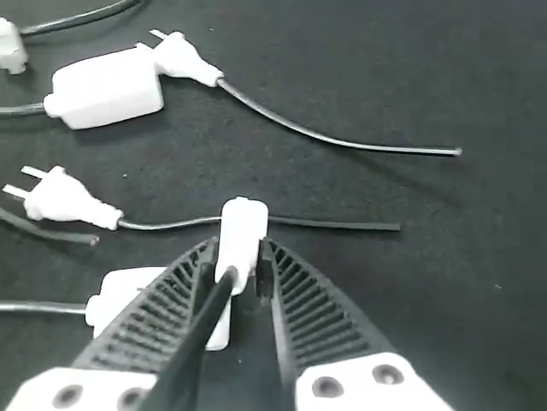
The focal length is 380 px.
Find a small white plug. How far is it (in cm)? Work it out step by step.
Position in the image: (14, 57)
Opposite edges: (14, 25), (14, 74)
Apparent size = 74 - 25 = 49 px
Physical size: about 2.5 cm
Distance from the camera = focal length * physical size / apparent size = 380 * 2.5 / 49 = 19.4 cm
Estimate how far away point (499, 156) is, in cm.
18.0
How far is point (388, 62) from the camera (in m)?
0.205
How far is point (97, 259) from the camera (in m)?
0.166
